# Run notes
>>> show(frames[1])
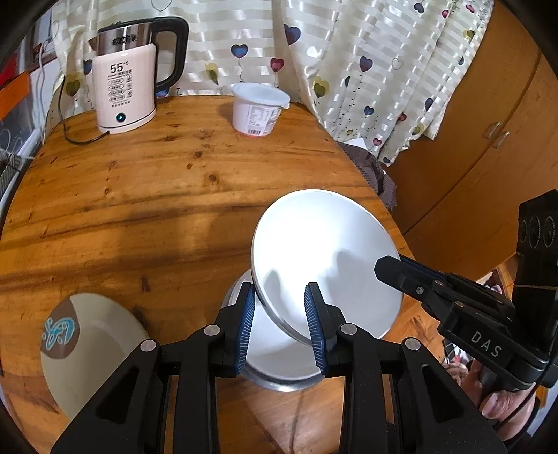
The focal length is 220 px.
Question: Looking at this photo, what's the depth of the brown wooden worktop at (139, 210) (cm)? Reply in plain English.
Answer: I'd say 24.8cm.

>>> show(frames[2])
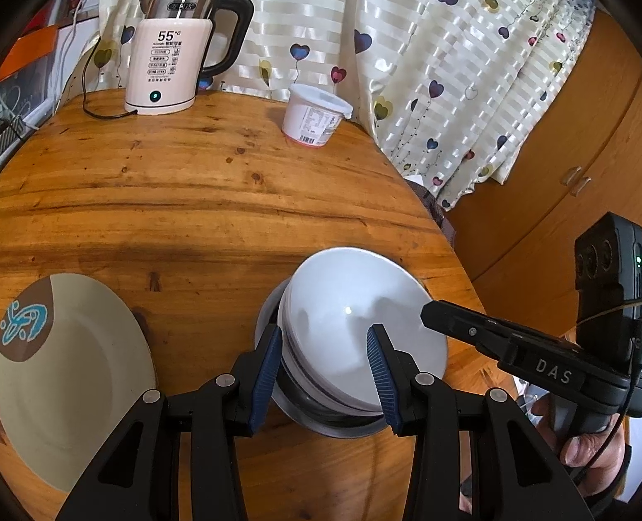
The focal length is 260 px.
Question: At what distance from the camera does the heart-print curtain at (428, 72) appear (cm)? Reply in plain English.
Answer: That's 49.4cm.

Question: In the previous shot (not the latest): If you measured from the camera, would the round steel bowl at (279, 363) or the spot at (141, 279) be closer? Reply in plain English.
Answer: The round steel bowl at (279, 363) is in front.

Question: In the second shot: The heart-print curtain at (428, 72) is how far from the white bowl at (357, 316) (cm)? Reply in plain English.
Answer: About 67.6cm, straight-line.

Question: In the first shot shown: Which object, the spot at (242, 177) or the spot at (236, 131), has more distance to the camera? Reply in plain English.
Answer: The more distant is the spot at (236, 131).

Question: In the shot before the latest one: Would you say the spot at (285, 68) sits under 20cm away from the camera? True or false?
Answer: false

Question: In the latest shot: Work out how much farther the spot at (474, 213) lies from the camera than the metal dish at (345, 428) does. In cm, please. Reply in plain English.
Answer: Depth difference is 79.4cm.

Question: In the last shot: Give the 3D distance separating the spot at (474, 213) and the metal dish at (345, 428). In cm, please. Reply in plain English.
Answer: Just about 106.1cm.

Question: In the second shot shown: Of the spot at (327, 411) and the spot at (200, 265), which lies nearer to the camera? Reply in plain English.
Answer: The spot at (327, 411), it seems.

